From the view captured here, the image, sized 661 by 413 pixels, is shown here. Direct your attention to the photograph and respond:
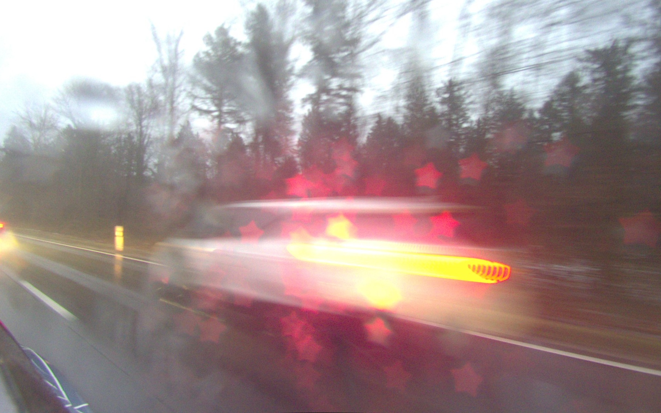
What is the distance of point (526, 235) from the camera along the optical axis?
235 centimetres

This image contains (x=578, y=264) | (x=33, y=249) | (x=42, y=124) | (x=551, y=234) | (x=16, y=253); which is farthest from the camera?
(x=42, y=124)

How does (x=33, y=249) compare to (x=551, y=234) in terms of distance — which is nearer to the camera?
(x=551, y=234)

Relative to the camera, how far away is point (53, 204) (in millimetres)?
42627

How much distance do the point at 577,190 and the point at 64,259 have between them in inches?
610

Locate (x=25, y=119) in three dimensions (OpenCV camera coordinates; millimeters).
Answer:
(-52065, -14469, 59601)

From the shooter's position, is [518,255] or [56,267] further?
[56,267]

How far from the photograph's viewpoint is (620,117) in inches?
368

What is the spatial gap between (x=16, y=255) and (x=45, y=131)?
53398mm

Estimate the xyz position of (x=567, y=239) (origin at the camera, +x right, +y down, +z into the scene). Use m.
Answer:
(1.56, 0.22, 2.22)

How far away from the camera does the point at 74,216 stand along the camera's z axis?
40613 mm

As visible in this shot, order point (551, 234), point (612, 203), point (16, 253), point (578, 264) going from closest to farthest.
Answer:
point (578, 264) < point (551, 234) < point (612, 203) < point (16, 253)

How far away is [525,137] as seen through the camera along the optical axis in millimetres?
18085

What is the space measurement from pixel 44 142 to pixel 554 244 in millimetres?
78187

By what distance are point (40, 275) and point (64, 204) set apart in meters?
40.5

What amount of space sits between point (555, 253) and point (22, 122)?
262ft

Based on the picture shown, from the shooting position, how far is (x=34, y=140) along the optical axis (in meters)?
59.7

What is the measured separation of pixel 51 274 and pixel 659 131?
1557cm

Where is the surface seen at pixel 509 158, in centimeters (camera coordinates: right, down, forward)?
(134, -33, 249)

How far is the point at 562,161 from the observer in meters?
10.8

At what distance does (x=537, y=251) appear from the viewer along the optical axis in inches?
89.2

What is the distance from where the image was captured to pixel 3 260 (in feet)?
37.6

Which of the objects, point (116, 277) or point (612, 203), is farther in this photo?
point (116, 277)
